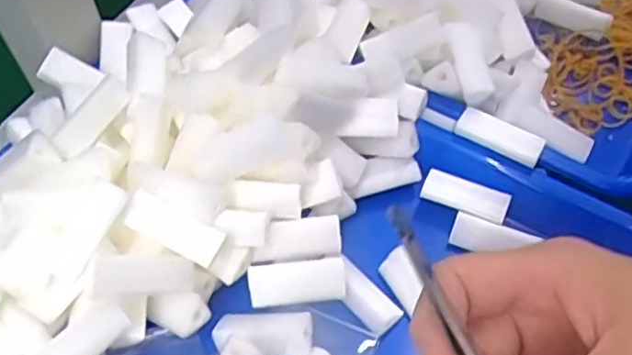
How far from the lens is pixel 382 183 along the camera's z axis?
0.363 metres

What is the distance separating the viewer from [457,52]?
35.8cm

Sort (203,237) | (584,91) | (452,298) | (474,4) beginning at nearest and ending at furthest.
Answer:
(452,298) → (203,237) → (474,4) → (584,91)

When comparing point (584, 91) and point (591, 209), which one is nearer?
point (591, 209)

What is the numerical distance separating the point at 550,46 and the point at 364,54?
14.4 centimetres

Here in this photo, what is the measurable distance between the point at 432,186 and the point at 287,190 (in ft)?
0.290

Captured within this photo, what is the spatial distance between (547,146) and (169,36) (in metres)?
0.228

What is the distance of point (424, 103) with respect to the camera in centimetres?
36.1

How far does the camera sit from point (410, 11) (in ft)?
1.212

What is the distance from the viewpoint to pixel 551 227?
346 mm

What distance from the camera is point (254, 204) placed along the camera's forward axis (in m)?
0.315

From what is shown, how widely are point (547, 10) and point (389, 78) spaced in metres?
0.144

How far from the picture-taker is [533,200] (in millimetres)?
348

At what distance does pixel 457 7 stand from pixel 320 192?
0.136 meters

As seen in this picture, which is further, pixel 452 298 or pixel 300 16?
pixel 300 16

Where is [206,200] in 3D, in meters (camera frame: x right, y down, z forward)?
(-0.050, 0.011, 0.302)

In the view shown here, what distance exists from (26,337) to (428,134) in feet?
0.738

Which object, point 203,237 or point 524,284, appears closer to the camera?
point 524,284

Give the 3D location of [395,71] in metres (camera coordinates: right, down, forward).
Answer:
(0.043, -0.057, 0.351)

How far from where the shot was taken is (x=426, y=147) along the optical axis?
1.198ft

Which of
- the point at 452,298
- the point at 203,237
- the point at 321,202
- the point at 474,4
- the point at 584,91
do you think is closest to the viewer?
the point at 452,298

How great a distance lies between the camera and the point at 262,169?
0.316 meters

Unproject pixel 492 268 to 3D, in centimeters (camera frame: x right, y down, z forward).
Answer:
(6.0, 3.1, 22.4)
